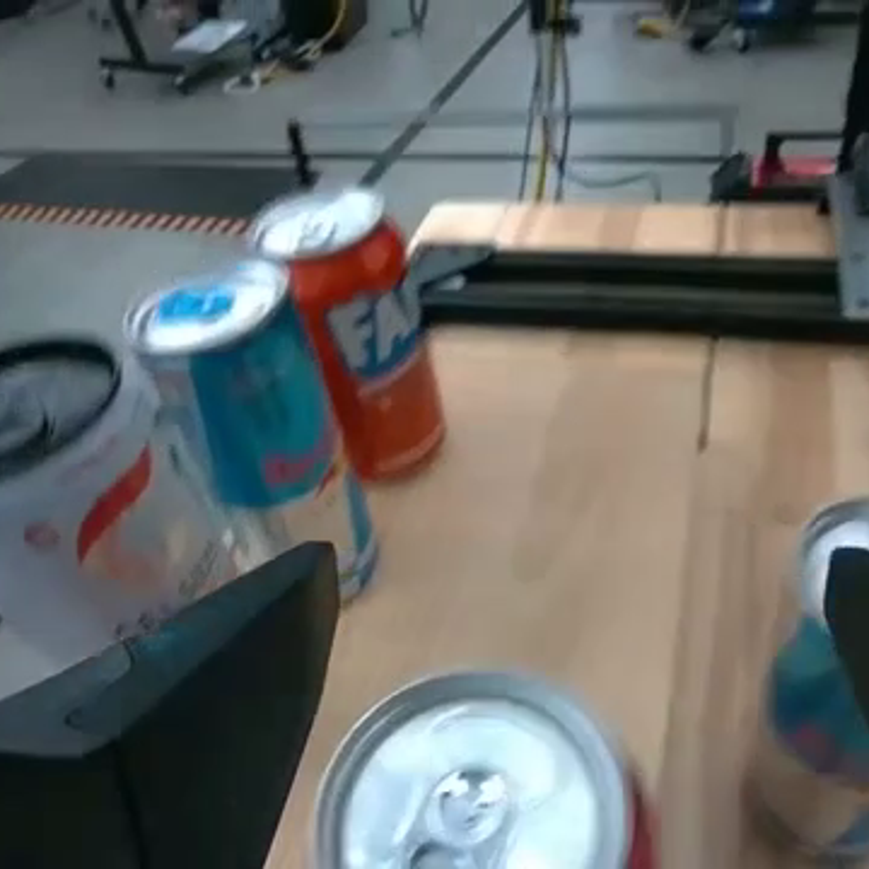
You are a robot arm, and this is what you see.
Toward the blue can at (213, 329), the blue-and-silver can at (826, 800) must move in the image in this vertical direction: up.
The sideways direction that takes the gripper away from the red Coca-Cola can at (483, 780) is right.
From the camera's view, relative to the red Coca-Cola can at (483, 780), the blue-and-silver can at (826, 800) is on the right.
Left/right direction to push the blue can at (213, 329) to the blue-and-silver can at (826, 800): right.
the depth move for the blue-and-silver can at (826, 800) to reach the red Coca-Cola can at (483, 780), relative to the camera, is closer
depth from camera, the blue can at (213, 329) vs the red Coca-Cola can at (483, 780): farther
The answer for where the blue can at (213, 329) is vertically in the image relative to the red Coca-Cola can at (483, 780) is up.
